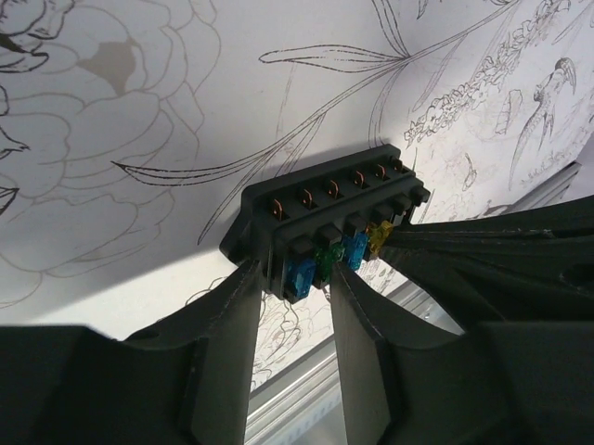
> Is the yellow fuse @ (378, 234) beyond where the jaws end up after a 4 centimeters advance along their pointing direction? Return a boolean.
false
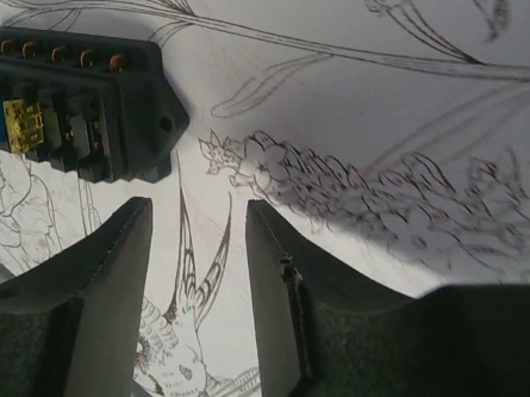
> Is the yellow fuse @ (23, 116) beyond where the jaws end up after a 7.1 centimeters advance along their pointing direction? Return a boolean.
false
